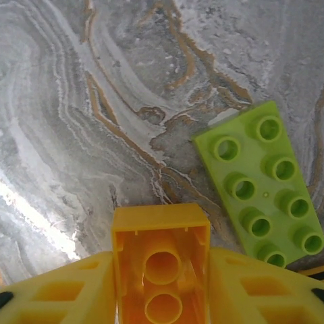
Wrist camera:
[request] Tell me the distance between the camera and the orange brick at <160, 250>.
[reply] It's about 8.5 cm away.
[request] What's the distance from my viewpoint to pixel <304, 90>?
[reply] It's roughly 10.4 cm from the lens.
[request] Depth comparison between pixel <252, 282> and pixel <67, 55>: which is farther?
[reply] pixel <67, 55>
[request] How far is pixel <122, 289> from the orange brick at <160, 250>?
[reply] About 1.9 cm, straight-line.
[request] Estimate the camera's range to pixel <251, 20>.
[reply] Close to 9.7 cm.
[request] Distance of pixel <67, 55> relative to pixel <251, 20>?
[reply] About 6.8 cm, straight-line.
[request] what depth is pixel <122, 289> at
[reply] Its depth is about 8.6 cm.
